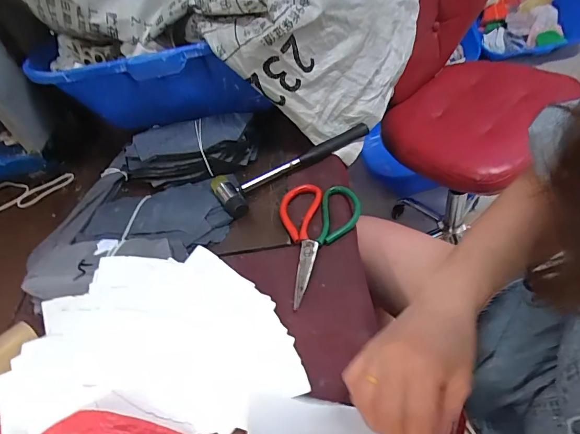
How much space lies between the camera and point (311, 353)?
0.41 metres

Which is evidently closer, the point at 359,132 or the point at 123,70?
the point at 123,70

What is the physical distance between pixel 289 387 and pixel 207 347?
0.333 feet

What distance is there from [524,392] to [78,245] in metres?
0.54

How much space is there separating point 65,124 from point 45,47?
12.4 centimetres

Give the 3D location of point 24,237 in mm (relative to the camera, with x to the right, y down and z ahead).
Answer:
(-423, 33, 613)

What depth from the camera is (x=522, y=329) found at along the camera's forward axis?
0.42m

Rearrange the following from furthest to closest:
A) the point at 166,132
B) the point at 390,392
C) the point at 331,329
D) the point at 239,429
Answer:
the point at 166,132 > the point at 331,329 > the point at 239,429 > the point at 390,392

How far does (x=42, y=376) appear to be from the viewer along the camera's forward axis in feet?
1.29

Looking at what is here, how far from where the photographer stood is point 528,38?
1.90m

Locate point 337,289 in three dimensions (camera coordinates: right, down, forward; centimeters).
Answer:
(5.8, 8.8, 46.5)

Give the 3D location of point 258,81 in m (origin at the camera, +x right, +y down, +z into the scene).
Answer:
(-0.043, -0.189, 0.535)

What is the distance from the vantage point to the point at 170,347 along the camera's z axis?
41.5 cm

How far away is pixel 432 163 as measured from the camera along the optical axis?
800 mm

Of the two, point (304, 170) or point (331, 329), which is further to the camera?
point (304, 170)

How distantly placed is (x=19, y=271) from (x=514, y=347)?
661mm

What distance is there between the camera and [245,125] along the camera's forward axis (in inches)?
23.30

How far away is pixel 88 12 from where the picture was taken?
0.54 m

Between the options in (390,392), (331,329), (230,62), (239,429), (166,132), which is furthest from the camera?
(166,132)

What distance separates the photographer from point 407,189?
1326mm

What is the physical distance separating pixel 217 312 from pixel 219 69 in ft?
1.14

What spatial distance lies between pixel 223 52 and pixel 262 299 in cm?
33.2
